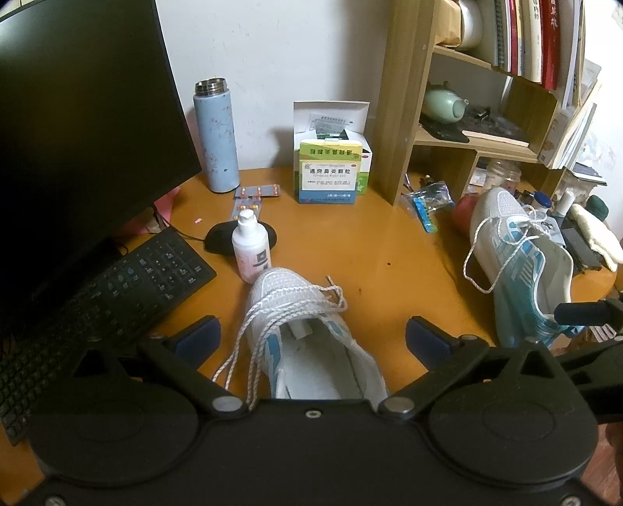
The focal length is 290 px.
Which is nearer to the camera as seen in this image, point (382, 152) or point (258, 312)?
point (258, 312)

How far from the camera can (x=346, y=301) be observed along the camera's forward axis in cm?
37.5

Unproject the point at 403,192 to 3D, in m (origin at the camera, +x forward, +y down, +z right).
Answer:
(0.554, -0.119, 0.181)

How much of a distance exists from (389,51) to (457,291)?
1.383 feet

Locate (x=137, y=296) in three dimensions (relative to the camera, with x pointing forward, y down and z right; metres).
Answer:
(0.337, 0.059, -0.238)

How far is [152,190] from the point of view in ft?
1.067

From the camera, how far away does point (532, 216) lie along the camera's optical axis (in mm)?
367

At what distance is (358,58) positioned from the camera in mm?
464

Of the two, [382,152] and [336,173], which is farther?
[382,152]

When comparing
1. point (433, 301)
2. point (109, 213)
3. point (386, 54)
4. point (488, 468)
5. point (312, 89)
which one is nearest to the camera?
point (488, 468)

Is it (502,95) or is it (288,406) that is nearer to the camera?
(288,406)

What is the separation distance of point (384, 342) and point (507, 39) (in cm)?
48.0

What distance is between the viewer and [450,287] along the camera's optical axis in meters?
0.393

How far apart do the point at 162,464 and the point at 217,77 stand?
1.894 ft

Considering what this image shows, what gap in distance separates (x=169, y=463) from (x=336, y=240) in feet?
1.390

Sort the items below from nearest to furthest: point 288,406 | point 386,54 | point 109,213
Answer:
point 288,406 < point 109,213 < point 386,54

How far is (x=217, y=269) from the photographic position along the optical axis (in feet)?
1.328

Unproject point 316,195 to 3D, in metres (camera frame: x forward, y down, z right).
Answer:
(0.497, -0.098, 0.006)

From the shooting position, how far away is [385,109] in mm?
481

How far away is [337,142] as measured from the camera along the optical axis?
16.93 inches

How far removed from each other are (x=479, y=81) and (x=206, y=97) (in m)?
0.581

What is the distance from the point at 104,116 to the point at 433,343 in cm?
36.6

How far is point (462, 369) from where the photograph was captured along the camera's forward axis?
6.8 cm
